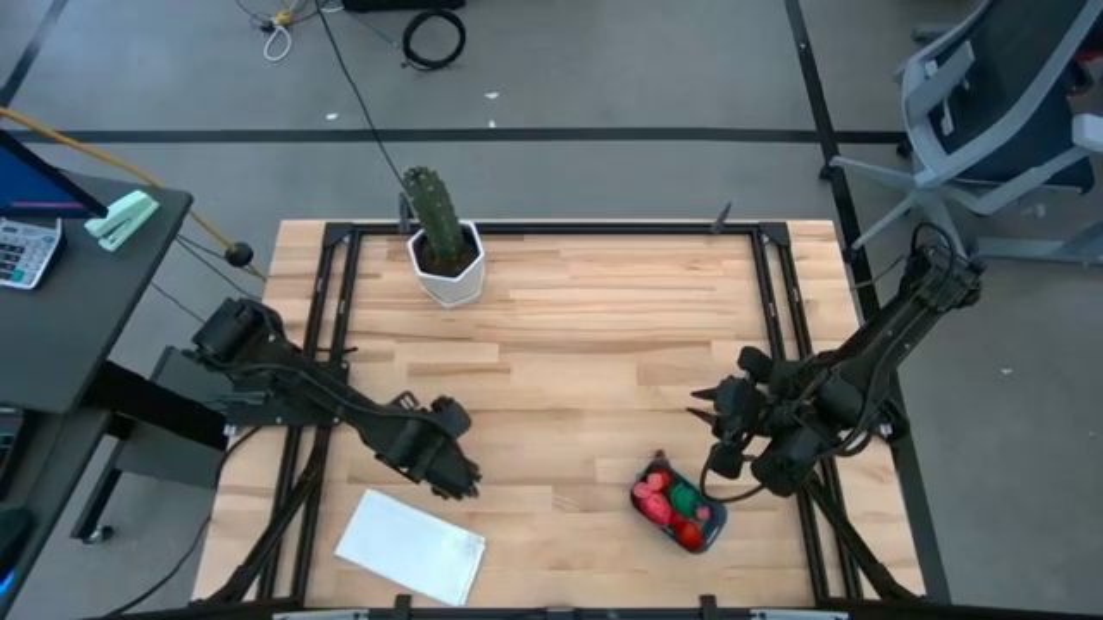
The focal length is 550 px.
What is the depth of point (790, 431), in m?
0.68
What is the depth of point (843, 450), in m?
0.65
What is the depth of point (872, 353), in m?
0.66
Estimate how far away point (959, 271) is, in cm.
71.5
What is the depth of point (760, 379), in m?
0.80
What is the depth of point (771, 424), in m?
0.72
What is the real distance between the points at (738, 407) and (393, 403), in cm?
52.9
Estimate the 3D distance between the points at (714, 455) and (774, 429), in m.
0.09
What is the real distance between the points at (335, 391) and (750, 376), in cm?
57.0
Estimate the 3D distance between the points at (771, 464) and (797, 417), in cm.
6.7
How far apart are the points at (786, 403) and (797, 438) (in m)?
0.07
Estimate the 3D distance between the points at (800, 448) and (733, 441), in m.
0.13
